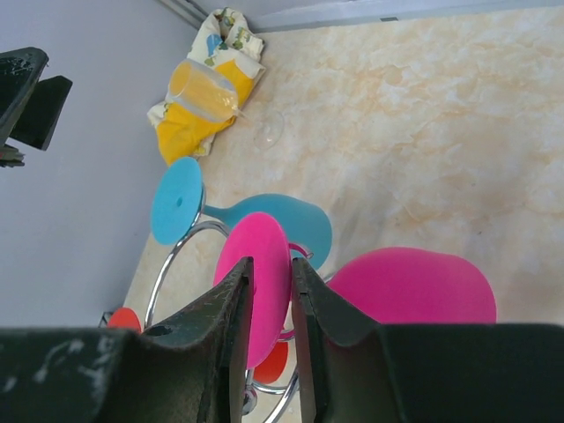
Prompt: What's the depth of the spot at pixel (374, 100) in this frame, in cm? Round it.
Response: roughly 46 cm

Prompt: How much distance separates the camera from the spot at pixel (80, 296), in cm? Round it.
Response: roughly 80 cm

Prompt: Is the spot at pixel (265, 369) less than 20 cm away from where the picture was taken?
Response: no

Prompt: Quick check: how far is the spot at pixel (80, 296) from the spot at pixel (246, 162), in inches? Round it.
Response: roughly 21 in

